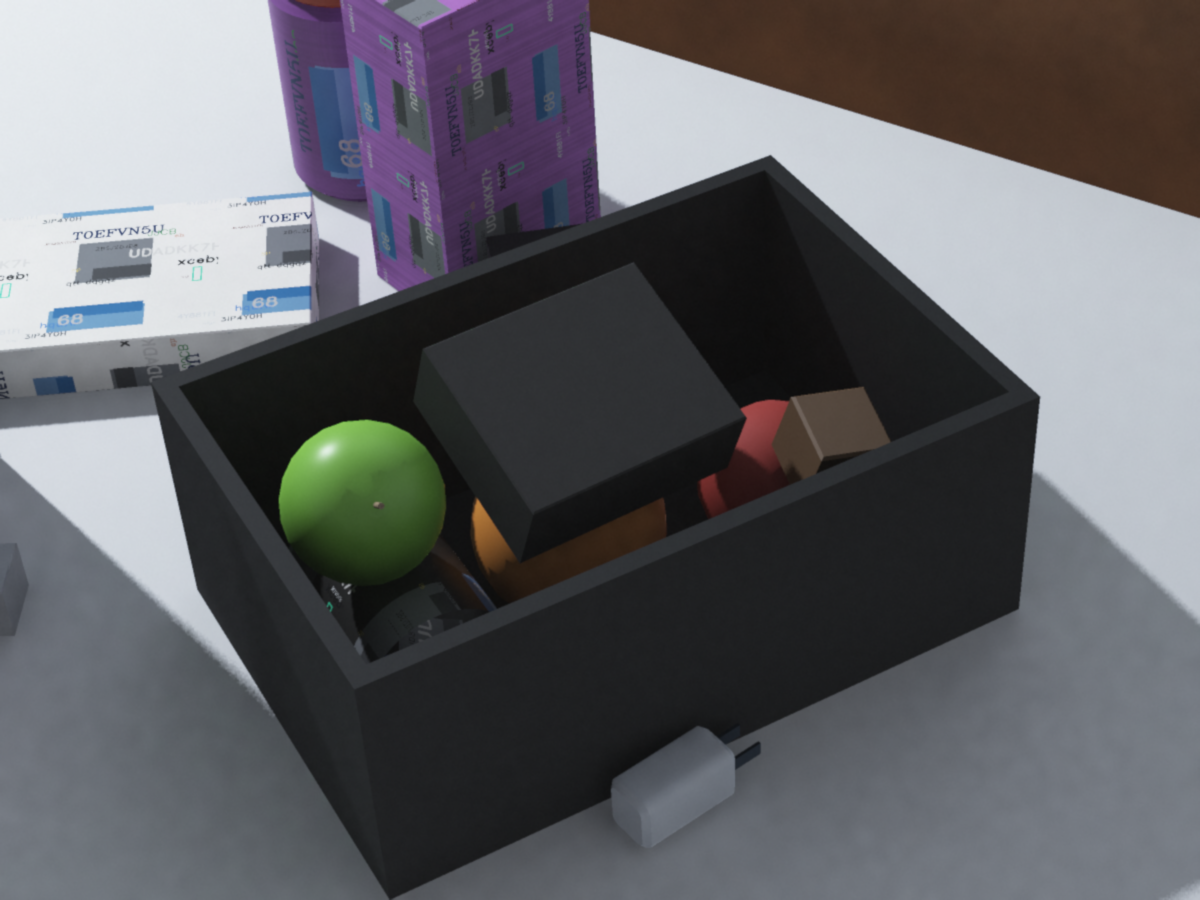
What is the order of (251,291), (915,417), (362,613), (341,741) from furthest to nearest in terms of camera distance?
(251,291) → (915,417) → (362,613) → (341,741)

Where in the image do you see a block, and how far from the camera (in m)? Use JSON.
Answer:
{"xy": [826, 431], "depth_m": 0.970}

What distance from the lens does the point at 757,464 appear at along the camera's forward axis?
100.5 centimetres

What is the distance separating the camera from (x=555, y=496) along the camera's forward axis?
918 mm

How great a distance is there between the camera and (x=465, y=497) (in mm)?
1085

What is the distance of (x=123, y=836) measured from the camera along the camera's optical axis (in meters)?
0.949

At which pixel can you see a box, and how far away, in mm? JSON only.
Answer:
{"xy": [577, 410], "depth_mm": 941}

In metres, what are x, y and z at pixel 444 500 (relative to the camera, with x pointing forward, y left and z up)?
(0.936, 0.061, -0.020)

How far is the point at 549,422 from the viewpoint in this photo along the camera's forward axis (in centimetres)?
93.6

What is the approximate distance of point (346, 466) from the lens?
2.991 ft

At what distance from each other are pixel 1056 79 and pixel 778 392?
1.023ft

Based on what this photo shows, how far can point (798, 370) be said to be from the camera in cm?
111.0

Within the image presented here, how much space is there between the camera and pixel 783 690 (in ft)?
3.179

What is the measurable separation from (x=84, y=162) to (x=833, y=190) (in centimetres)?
41.2

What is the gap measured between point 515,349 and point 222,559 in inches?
5.89

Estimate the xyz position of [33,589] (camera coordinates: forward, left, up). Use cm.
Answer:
(105.8, 25.3, -6.2)

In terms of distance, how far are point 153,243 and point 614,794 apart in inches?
16.86

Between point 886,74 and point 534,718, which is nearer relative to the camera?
point 534,718

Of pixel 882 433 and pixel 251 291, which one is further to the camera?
pixel 251 291
